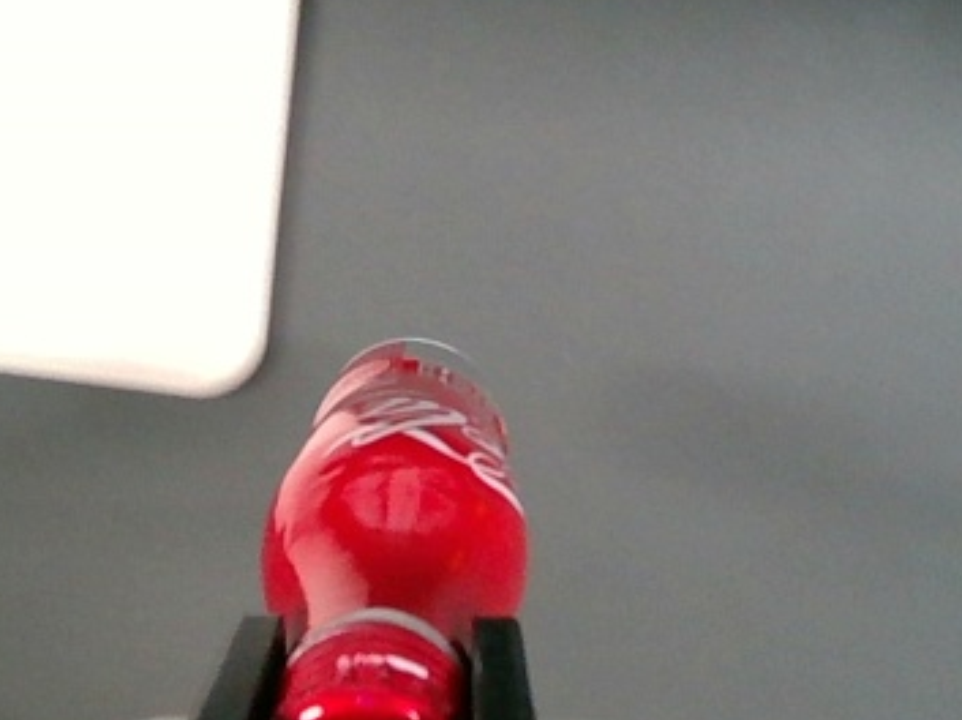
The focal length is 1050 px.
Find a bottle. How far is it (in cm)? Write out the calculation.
Position in the image: (396, 525)
Endpoints: (271, 610), (516, 610)
Span in the image = 516 - 271 = 245 px
Real span: about 4.3 cm
Depth = focal length * real span / span in the image = 1050 * 4.3 / 245 = 18.4 cm
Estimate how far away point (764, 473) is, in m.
0.532
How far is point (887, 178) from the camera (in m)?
0.505
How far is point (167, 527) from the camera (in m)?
0.533
